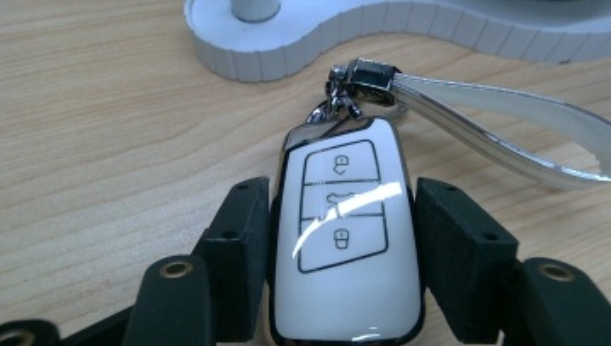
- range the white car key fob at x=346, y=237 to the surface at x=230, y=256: 34 mm.
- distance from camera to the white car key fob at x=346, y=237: 95 mm.
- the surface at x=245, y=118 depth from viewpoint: 196 mm.
